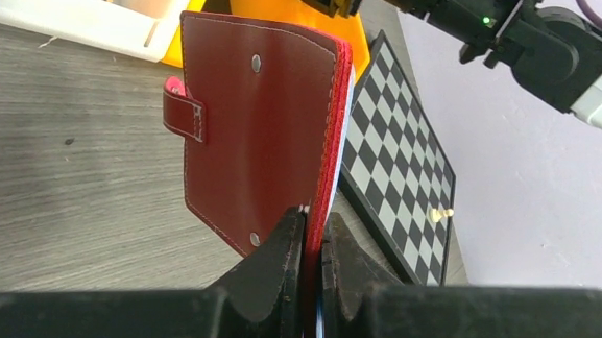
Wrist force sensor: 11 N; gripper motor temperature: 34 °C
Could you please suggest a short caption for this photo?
Gripper holding a reddish-brown case
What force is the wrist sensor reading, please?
The wrist force sensor is reading 11 N.
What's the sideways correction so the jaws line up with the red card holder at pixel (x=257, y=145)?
left by 1.8 centimeters
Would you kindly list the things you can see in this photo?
I can see a reddish-brown wallet-like case, a checkered board, a yellow container, a white tray-like object, part of a robot arm, black gripper fingers and a wood-grain table.
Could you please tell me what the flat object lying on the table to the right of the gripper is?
It is a black and white checkered board, like a chessboard.
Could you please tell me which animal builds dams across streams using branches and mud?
Beavers build dams across streams using branches and mud.
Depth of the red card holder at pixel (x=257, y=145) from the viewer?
~15.7 centimeters
